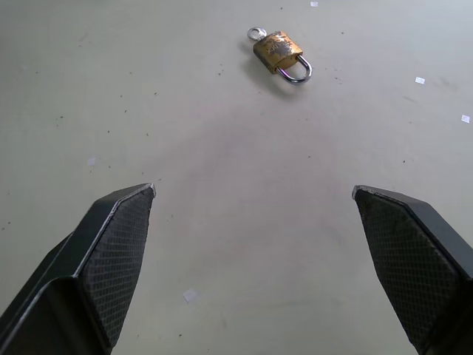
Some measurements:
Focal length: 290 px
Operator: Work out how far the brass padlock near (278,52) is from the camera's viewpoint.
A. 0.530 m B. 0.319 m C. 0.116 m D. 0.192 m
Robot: D
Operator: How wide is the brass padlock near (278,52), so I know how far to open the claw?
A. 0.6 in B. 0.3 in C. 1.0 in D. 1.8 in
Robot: C
